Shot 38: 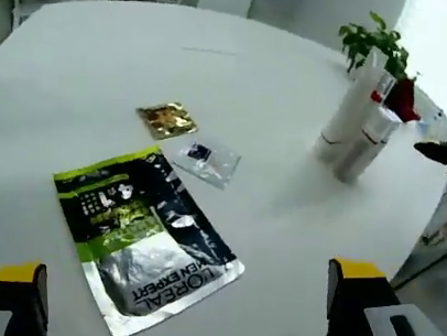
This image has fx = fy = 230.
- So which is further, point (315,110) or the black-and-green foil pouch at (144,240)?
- Point (315,110).
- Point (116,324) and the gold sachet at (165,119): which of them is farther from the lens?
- The gold sachet at (165,119).
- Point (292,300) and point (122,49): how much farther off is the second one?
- Approx. 218 millimeters.
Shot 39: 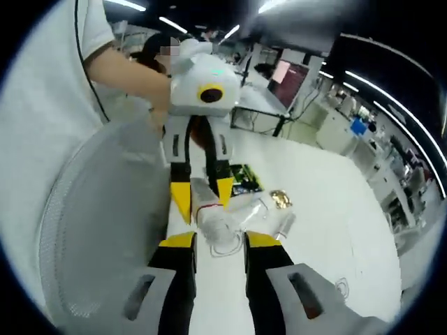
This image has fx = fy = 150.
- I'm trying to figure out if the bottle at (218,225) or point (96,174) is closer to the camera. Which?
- The bottle at (218,225).
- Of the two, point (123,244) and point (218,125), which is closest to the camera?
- Point (218,125).
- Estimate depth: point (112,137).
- Approx. 216 millimeters.
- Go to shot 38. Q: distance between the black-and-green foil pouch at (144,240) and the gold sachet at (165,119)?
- Approx. 167 millimeters.
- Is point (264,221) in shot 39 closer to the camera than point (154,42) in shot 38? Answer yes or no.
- Yes.
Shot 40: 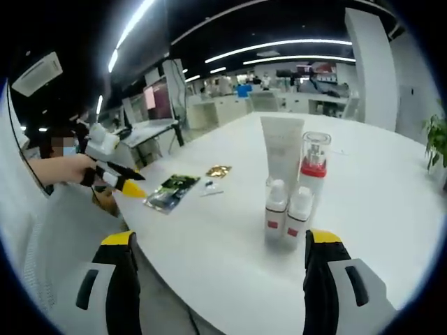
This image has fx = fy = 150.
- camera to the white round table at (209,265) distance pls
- Approx. 205 millimeters.
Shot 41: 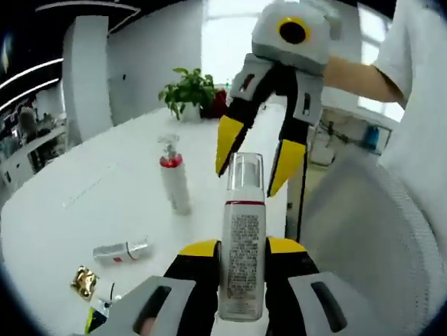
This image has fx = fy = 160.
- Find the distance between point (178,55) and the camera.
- Approx. 2188 millimeters.
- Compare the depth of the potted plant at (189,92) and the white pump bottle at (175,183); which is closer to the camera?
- The white pump bottle.
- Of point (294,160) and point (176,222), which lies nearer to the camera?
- Point (294,160).
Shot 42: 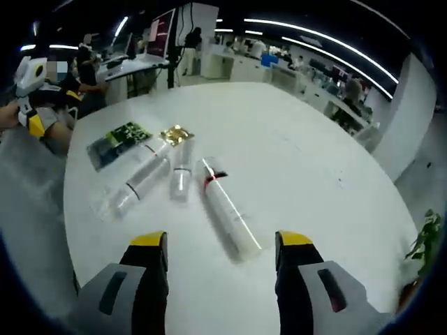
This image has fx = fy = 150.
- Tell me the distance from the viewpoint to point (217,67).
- Approx. 2893 millimeters.
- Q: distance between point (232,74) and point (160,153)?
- Approx. 2913 millimeters.
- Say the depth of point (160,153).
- Approx. 257 millimeters.
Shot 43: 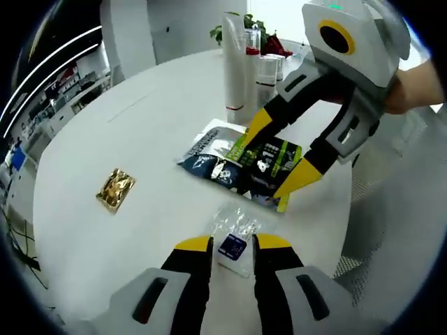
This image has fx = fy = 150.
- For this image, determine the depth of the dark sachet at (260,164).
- Approx. 194 millimeters.
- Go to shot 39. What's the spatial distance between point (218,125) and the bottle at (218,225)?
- Approx. 124 millimeters.
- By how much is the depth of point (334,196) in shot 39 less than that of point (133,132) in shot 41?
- 395 millimeters.
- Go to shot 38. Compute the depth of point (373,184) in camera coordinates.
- Approx. 363 millimeters.
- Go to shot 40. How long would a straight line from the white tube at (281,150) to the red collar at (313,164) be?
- Approx. 49 millimeters.
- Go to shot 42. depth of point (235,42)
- Approx. 3411 millimeters.
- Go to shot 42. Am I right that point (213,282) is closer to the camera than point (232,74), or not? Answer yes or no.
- Yes.
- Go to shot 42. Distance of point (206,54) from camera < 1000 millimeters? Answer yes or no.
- No.
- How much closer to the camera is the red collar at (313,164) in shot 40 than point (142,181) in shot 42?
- 45 millimeters.
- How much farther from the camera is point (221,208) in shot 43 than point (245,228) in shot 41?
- 67 millimeters.
